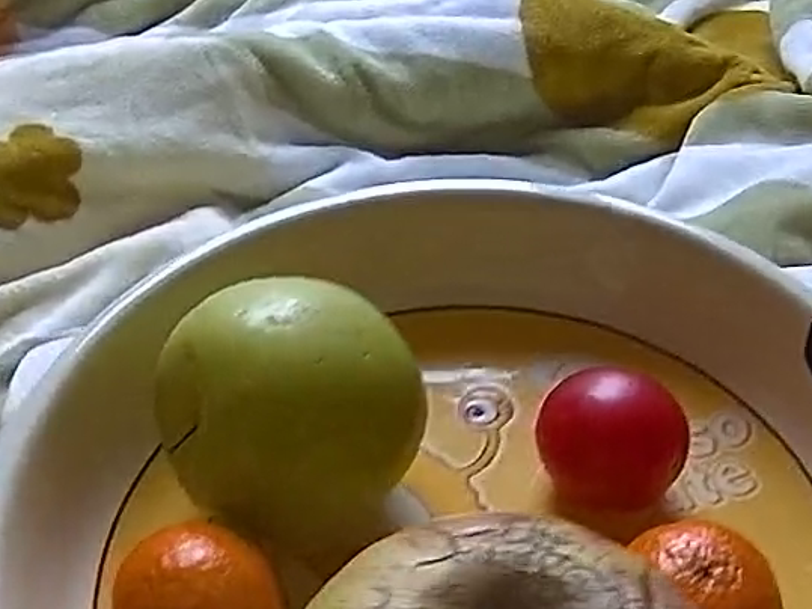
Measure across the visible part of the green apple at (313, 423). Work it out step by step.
Actual size ≈ 5.3 cm
Endpoints: (156, 363), (412, 462)
Size in pixels = sqrt((412 - 156)^2 + (462 - 363)^2) = 274 px
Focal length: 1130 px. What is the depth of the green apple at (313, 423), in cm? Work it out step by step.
Depth = focal length * actual size / size in pixels = 1130 * 5.3 / 274 = 21.9 cm
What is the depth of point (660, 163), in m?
0.586
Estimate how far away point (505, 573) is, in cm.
16.6
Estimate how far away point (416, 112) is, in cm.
61.6
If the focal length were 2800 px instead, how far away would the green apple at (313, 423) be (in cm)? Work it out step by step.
Depth = focal length * actual size / size in pixels = 2800 * 5.3 / 274 = 54.2 cm
